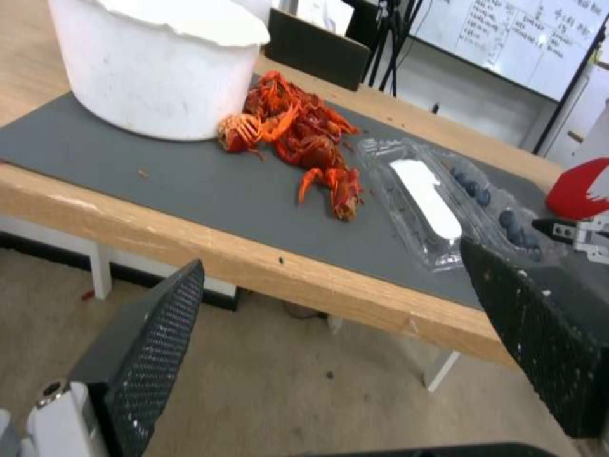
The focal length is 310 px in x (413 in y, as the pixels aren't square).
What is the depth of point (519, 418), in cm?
130.7
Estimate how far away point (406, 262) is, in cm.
30.3
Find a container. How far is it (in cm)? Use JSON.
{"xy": [162, 68], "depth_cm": 27.4}
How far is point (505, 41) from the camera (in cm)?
246.2
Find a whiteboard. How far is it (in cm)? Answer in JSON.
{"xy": [531, 42], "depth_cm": 247.2}
